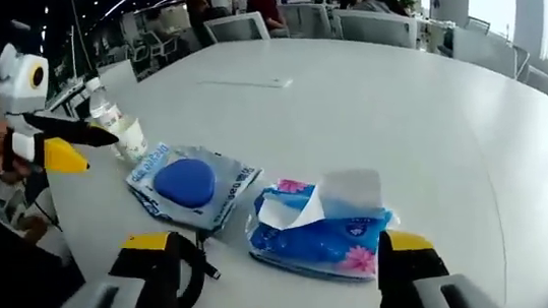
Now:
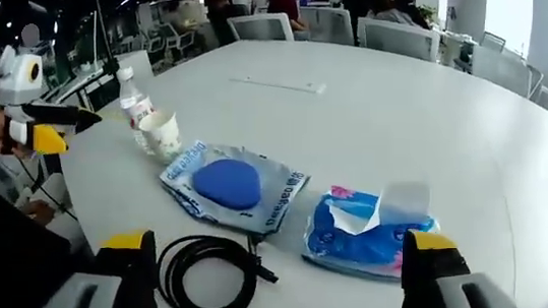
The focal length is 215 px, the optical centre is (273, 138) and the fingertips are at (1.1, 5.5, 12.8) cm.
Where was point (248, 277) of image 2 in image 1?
[195, 274]
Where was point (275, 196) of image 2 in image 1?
[224, 192]
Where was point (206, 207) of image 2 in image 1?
[164, 207]
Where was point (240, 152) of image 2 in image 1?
[197, 152]
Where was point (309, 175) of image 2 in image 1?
[260, 169]
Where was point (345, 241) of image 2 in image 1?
[289, 237]
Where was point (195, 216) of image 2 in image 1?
[154, 215]
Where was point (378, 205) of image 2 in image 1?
[316, 196]
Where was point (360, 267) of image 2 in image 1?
[308, 265]
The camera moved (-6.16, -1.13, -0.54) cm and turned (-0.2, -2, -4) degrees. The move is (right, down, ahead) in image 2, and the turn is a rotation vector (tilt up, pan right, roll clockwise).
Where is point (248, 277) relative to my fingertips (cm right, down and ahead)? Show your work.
Match in image 1: (195, 274)
Lens distortion: too large to triangulate
Estimated depth ≈ 20.0 cm
Right of the camera ≈ -2.8 cm
Down from the camera ≈ 15.4 cm
Offset = (right, down, depth) − fingertips = (-2.8, 15.4, 20.0) − (1.1, 5.5, 12.8) = (-3.9, 9.9, 7.2) cm
Between the fingers? no
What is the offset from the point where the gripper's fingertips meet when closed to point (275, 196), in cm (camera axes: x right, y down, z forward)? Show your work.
Match in image 1: (224, 192)
Lens distortion: small
Without the rotation = (224, 192) rotated by (0.2, 2, 4) degrees = (228, 188)
Shift in x = 228 − 275 = -47 px
Pixels from centre = 228 − 273 = -45 px
Depth = (focal length × move right − pixels from centre × move ahead) ÷ shift = (215 × (-6.16) − (-45) × (-0.54)) ÷ (-47) = (-1324.4 − 24.3) ÷ (-47) = -1348.7 ÷ (-47) = 28.7 cm
Right of the camera ≈ 0.2 cm
Down from the camera ≈ 8.1 cm
Offset = (right, down, depth) − fingertips = (0.2, 8.1, 28.7) − (1.1, 5.5, 12.8) = (-0.9, 2.6, 15.9) cm
Between the fingers? no
